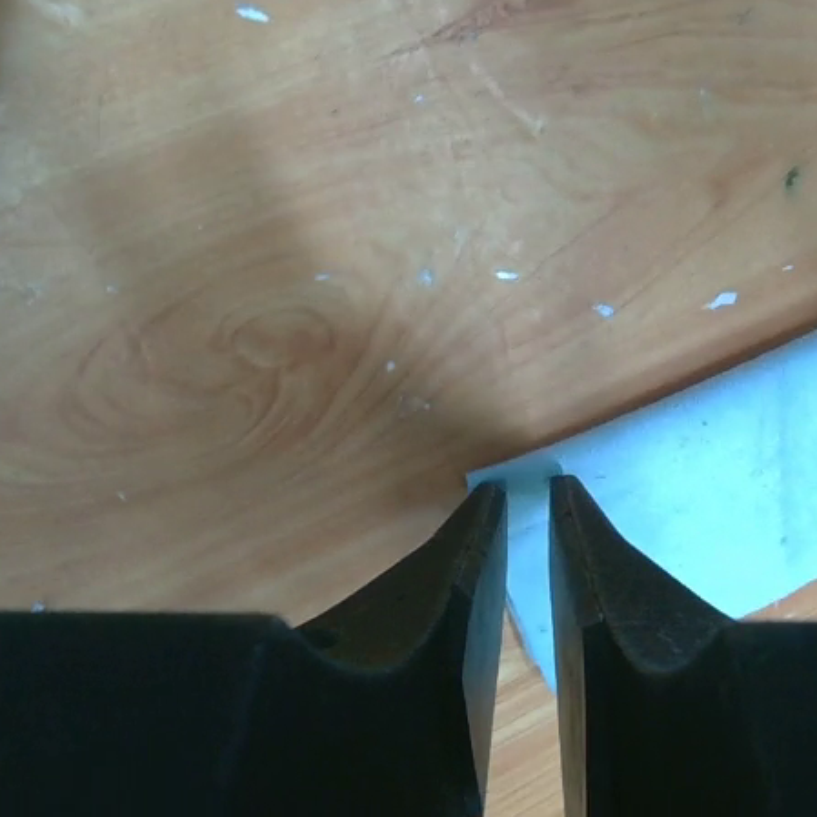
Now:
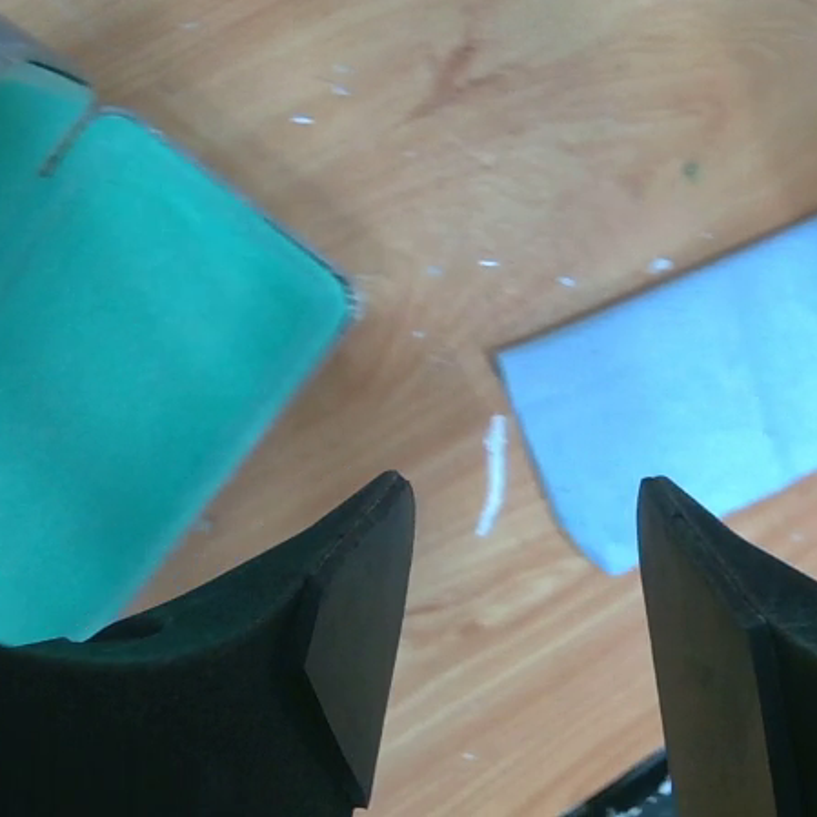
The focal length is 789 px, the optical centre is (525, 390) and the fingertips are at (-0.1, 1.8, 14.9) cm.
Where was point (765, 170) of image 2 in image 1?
out of view
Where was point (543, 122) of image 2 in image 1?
[620, 81]
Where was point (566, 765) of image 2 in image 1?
out of view
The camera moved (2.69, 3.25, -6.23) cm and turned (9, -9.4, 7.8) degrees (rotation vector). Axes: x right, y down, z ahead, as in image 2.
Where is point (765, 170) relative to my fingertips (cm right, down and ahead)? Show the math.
In image 1: out of view, so can't triangulate
Depth by eye ≈ 21.2 cm
Right of the camera = (x - centre x) * depth / focal length = (765 - 525) * 21.2 / 789 = 6.4 cm
Down from the camera = (y - centre y) * depth / focal length = (170 - 390) * 21.2 / 789 = -5.9 cm
Offset = (right, down, depth) - fingertips = (6.4, -5.9, 21.2) - (-0.1, 1.8, 14.9) = (6.5, -7.7, 6.3) cm
Between the fingers? no
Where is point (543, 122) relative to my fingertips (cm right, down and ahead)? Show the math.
In image 1: (620, 81)
Lens distortion: small
Without the rotation = (620, 81) rotated by (-9, 9.4, -7.8) degrees = (713, 192)
Disparity in x = 713 - 543 = 170 px
Pixels from centre = 713 - 525 = 188 px
Depth = (focal length * move right - pixels from centre * move ahead) / disparity = (789 * 2.69 - 188 * (-6.23)) / 170 = (2122.41 - (-1171.24)) / 170 = 3293.65 / 170 = 19.4 cm
Right of the camera = (x - centre x) * depth / focal length = (543 - 525) * 19.4 / 789 = 0.4 cm
Down from the camera = (y - centre y) * depth / focal length = (122 - 390) * 19.4 / 789 = -6.6 cm
Offset = (right, down, depth) - fingertips = (0.4, -6.6, 19.4) - (-0.1, 1.8, 14.9) = (0.5, -8.4, 4.5) cm
Between the fingers? no
